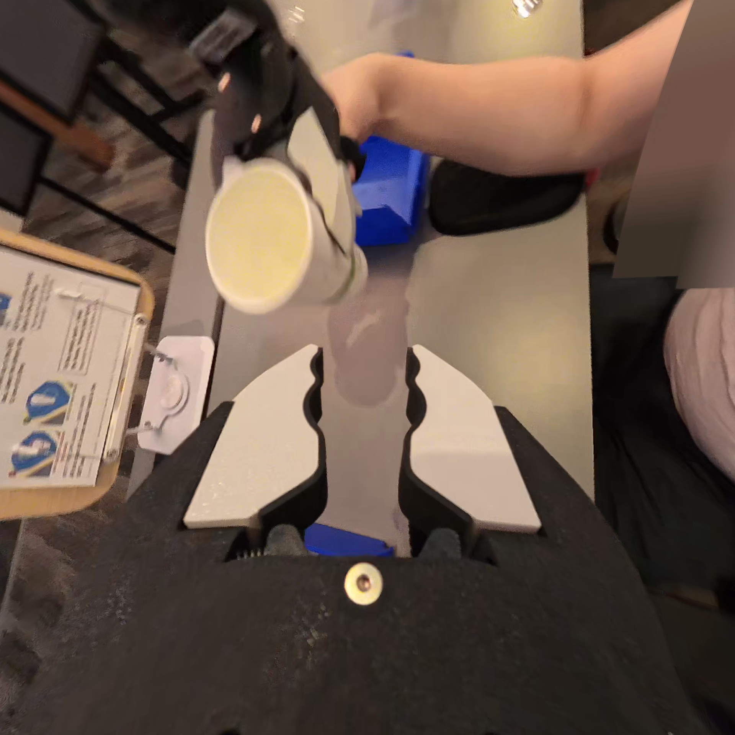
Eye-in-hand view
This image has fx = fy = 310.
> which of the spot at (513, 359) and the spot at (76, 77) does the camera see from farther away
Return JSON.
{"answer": "spot at (76, 77)"}
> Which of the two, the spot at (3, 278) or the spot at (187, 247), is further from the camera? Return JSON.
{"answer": "spot at (187, 247)"}
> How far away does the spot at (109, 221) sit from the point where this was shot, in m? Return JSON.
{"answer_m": 2.279}
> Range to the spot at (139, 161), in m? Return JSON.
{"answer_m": 2.247}
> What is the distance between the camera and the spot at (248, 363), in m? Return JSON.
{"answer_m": 0.539}
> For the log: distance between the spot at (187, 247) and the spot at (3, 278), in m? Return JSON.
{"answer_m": 0.341}
